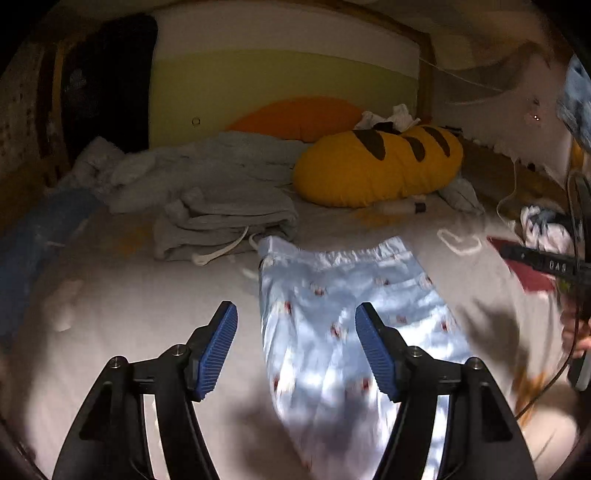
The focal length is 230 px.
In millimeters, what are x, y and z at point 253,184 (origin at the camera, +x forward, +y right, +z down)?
(512, -95, -143)

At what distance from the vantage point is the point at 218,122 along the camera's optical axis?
88.4 cm

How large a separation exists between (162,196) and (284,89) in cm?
73.0

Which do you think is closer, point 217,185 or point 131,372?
point 131,372

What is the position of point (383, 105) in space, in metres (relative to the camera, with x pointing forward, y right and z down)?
(1.034, 0.503, -0.788)

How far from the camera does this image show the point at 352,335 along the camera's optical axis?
257 millimetres

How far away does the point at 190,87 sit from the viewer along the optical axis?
2.436 ft

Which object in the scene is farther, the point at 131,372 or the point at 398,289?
the point at 398,289

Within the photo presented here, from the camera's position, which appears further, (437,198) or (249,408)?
(437,198)

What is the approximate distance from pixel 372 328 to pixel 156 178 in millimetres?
734

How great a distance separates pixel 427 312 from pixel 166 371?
0.34 m

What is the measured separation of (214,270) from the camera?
377 mm

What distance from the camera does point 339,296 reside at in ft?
1.09

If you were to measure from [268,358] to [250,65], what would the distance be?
108.7cm

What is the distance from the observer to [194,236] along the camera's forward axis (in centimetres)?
38.8

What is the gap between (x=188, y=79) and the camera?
0.72m

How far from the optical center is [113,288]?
0.992ft
